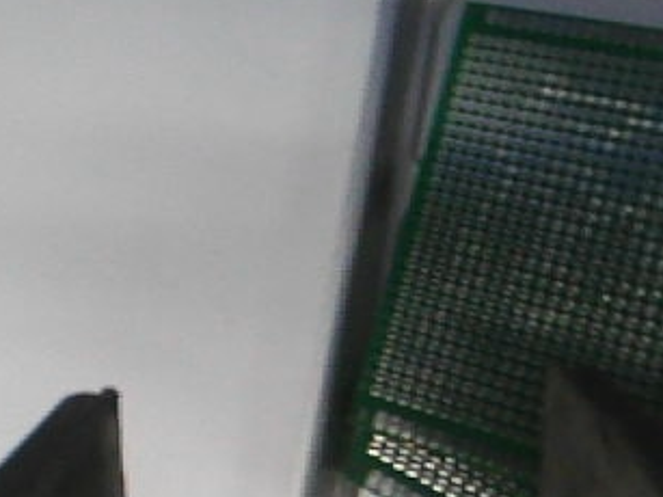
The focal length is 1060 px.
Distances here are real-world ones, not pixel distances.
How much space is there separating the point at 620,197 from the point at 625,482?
0.099 metres

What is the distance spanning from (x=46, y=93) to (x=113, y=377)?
0.217ft

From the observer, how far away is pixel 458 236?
19.1 centimetres

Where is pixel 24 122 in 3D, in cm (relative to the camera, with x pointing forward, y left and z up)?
(23.4, 6.8, 2.8)

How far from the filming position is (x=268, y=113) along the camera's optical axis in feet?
0.700

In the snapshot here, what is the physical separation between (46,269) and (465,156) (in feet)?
0.302

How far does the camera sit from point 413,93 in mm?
199

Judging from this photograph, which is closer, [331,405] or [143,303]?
[331,405]

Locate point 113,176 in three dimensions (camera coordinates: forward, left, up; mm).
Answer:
(223, 46, 15)

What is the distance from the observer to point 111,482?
11.0 centimetres

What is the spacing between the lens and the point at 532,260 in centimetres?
18.6

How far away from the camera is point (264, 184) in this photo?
0.689 feet

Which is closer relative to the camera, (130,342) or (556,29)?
(556,29)

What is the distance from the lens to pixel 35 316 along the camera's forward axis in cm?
22.2

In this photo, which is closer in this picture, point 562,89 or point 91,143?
point 562,89

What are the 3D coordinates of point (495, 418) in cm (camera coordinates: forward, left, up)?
(18.2, -2.8, -2.8)

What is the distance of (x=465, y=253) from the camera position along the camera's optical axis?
0.190 meters

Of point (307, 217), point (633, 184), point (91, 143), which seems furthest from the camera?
point (91, 143)

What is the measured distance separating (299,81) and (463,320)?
0.198 ft

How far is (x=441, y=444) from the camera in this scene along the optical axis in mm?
184

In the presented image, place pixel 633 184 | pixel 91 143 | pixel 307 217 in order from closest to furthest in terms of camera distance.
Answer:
1. pixel 633 184
2. pixel 307 217
3. pixel 91 143

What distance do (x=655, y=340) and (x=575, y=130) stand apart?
39 mm

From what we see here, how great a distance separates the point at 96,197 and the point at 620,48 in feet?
0.360
